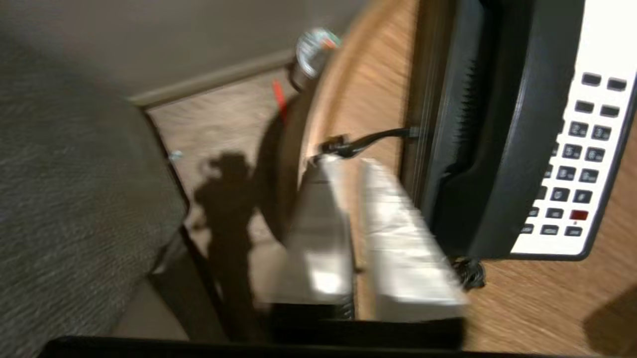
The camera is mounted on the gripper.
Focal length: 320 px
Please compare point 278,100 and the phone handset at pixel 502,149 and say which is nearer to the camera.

the phone handset at pixel 502,149

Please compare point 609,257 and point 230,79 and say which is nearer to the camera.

point 609,257

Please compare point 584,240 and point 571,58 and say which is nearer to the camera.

point 571,58

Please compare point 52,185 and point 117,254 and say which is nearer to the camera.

point 52,185

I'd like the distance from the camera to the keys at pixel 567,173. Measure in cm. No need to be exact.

23 cm

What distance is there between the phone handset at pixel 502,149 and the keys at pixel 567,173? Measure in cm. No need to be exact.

10 cm

